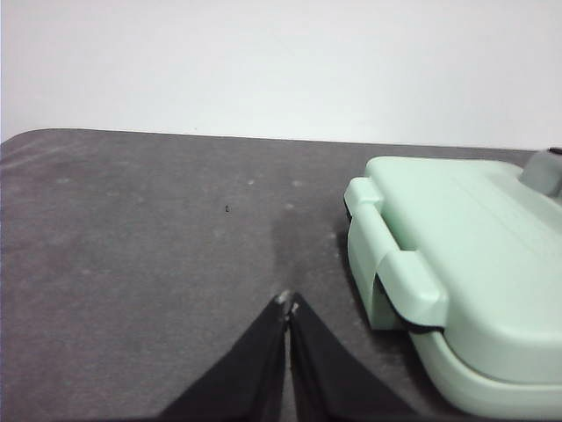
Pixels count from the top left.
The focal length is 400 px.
Query: What lateral offset do the fingertips have to make up to be aligned with the lid, in cm? Digits only. Positive means left.
Result: -11.0
Query: Along the approach direction, how far must the gripper still advance to reach the lid, in cm? Digits only.
Result: 10.8
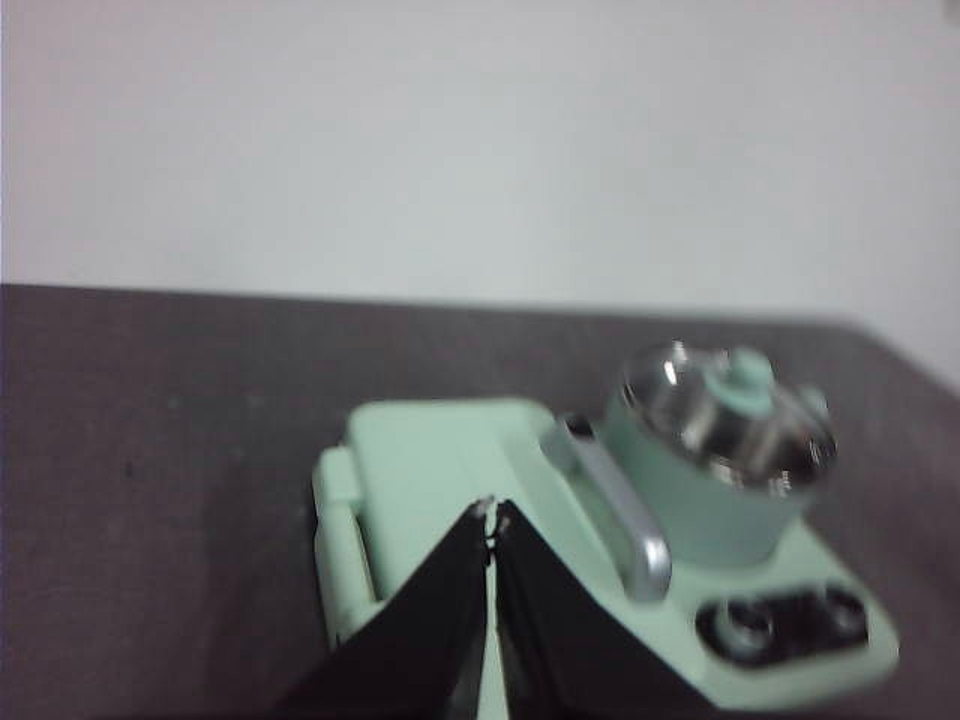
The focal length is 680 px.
Query: What lateral offset do the fingertips have to make up to be aligned with the lid, in cm? Digits only. Positive means left.
Result: -15.7
Query: Along the approach direction, how far must the gripper still advance to reach the lid, in cm? Digits only.
Result: 33.7
